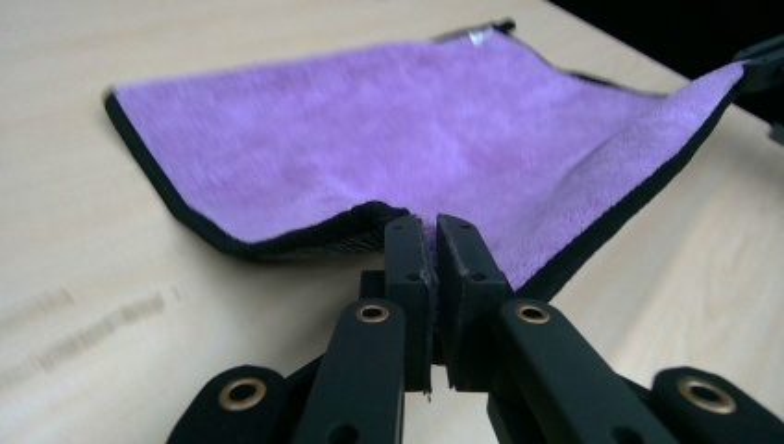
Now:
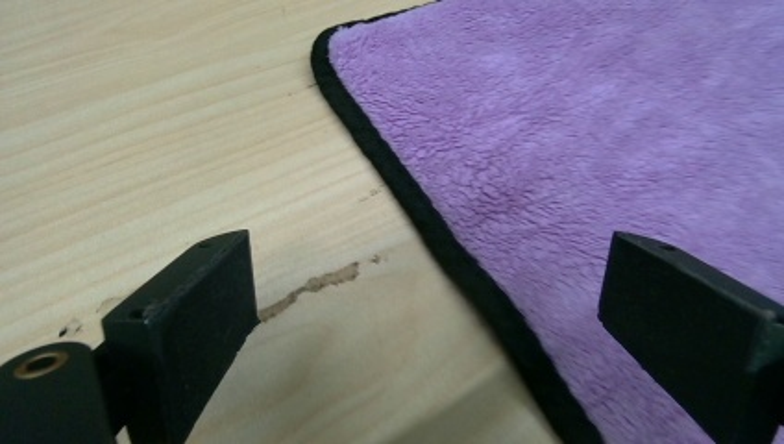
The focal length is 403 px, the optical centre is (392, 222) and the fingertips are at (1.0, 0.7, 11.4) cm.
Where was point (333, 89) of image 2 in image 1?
[119, 118]
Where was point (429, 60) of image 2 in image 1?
[190, 104]
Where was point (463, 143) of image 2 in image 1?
[202, 153]
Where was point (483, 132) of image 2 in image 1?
[217, 148]
